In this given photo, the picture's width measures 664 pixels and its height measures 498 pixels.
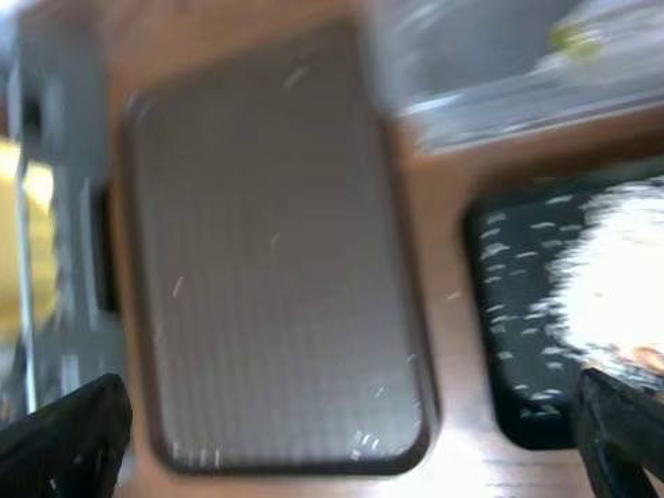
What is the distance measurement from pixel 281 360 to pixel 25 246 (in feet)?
0.86

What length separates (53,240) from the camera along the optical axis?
17.71 inches

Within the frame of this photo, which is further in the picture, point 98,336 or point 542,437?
point 98,336

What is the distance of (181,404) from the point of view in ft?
1.53

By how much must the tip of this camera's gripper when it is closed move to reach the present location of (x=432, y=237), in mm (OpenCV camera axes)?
(83, -44, 285)

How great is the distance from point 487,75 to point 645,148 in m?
0.13

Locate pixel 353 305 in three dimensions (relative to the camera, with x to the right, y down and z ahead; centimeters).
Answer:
(2.0, 5.0, 40.2)

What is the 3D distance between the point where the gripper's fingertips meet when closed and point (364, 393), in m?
0.32

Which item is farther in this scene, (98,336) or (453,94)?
(98,336)

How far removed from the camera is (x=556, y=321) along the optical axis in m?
0.34

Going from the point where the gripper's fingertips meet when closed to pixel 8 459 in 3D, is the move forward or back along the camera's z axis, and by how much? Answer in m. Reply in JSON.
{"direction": "back", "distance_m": 0.031}

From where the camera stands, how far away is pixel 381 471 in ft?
1.27

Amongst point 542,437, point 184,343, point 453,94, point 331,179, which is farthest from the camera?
point 184,343

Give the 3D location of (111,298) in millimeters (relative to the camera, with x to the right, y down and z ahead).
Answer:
(-242, 54, 496)

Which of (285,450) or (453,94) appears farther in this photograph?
(285,450)

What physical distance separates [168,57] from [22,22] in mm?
137

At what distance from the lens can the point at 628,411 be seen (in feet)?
0.25

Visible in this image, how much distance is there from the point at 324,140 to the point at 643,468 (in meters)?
0.38

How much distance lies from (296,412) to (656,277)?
31.5 cm

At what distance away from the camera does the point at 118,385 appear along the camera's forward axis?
0.309ft

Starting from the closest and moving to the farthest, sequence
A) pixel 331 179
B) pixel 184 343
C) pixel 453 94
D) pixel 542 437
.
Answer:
1. pixel 542 437
2. pixel 453 94
3. pixel 331 179
4. pixel 184 343

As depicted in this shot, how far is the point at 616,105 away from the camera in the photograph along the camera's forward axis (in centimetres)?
32.9

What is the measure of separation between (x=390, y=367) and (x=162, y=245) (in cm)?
27.3

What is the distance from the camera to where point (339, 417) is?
0.40 m

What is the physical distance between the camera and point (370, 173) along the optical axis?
0.40 m

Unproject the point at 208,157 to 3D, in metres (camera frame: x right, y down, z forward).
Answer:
(-0.128, -0.095, 0.468)

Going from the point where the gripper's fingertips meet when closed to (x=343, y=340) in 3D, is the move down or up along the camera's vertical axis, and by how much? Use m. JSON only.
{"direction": "down", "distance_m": 0.048}
